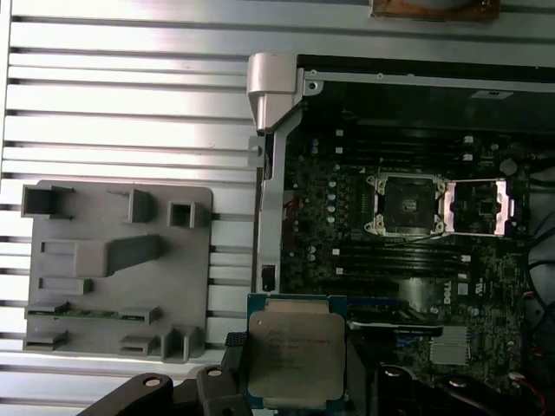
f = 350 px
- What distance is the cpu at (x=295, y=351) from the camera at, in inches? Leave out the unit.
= 5.9
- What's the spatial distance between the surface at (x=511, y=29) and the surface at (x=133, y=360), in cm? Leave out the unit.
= 62.8
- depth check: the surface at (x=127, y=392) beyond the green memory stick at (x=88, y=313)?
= nope
